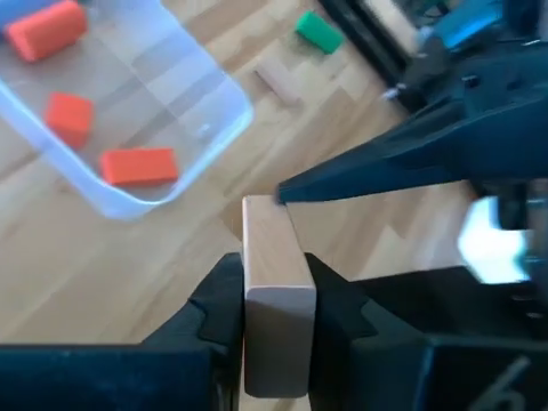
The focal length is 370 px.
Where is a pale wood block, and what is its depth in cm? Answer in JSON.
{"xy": [275, 298], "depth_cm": 7.7}
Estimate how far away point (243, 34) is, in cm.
44.7
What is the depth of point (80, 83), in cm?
32.9
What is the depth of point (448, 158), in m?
0.11
